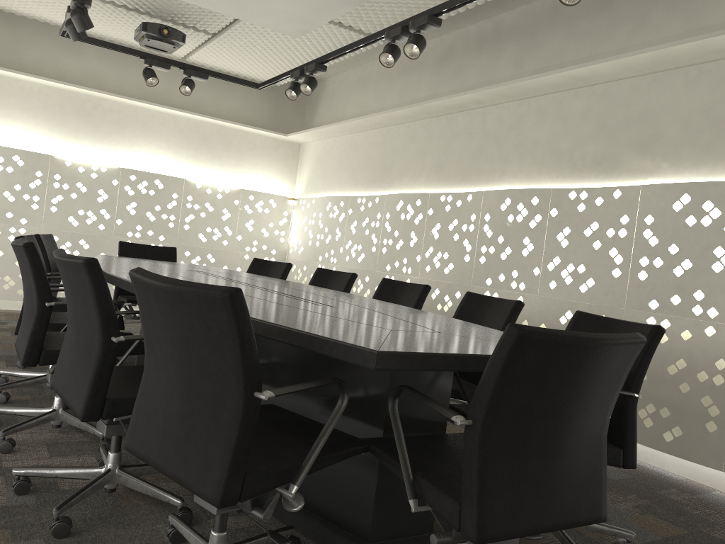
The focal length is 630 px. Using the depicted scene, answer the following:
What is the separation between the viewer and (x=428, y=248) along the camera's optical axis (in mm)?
4720

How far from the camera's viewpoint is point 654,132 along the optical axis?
10.9ft

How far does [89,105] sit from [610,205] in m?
4.68

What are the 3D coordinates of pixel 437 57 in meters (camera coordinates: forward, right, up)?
(4.97, 0.60, 1.70)

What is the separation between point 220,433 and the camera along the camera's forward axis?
1.29m

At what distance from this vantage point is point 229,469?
4.14 feet

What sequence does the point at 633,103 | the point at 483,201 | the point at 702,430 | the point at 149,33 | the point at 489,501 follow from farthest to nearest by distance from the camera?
1. the point at 149,33
2. the point at 483,201
3. the point at 633,103
4. the point at 702,430
5. the point at 489,501

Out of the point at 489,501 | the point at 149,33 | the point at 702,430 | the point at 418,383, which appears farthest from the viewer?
the point at 149,33

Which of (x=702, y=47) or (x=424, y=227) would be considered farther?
(x=424, y=227)

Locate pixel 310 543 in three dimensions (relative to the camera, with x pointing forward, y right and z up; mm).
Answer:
(1829, -152, -791)

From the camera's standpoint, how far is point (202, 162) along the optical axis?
20.9 feet

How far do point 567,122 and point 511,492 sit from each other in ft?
9.90

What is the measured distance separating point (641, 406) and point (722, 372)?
44cm

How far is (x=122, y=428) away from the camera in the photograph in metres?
1.92

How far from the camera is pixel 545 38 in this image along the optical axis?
13.2ft

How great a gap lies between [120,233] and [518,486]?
5.34m

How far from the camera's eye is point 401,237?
5.04m

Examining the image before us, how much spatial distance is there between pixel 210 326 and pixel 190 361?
119mm

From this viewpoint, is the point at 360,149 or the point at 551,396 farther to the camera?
the point at 360,149

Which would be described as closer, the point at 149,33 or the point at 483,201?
the point at 483,201

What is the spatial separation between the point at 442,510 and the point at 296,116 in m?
6.05

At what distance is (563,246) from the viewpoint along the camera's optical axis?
3.74 m

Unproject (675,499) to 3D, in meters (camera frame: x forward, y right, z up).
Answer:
(2.67, 1.33, -0.96)
